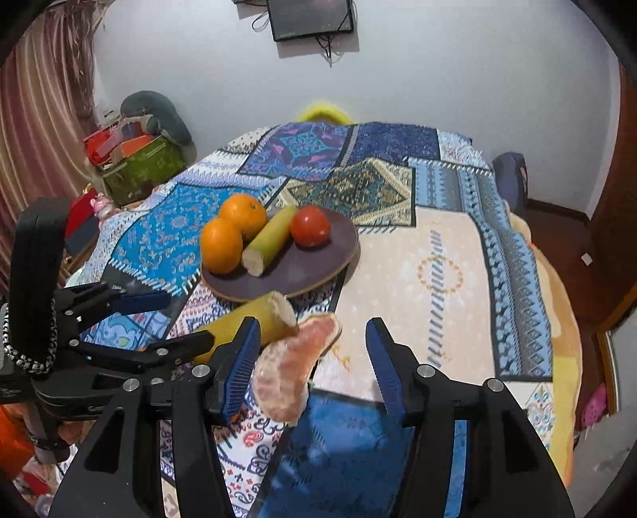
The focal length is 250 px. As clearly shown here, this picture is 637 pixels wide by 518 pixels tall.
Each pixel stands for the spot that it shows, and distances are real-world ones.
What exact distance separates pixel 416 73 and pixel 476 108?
1.214 feet

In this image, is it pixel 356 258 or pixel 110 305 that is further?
pixel 356 258

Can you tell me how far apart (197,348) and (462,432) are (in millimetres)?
212

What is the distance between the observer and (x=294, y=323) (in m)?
0.196

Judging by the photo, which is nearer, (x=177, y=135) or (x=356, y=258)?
(x=356, y=258)

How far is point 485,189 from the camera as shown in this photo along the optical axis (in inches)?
13.67

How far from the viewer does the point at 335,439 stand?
5.94 inches

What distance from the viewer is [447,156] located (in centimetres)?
40.6

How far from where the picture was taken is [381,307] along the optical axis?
9.07 inches

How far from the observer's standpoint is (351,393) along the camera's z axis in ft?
0.584

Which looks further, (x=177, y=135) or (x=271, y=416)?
(x=177, y=135)

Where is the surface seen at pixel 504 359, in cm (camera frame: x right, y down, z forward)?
(18.1, 8.9, 16.5)

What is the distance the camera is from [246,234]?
0.992 feet

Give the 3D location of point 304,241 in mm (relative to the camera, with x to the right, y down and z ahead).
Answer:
(-7, -26, 285)

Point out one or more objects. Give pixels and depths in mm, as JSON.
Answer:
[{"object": "green box", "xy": [139, 167], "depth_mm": 1111}, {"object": "pink pomelo segment", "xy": [294, 371], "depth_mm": 184}, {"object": "purple plate", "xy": [314, 271], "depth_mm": 268}, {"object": "tomato", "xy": [310, 225], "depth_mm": 277}]

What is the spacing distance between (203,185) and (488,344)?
0.561 meters

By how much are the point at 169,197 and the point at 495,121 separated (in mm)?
1515

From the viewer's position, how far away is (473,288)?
0.728ft
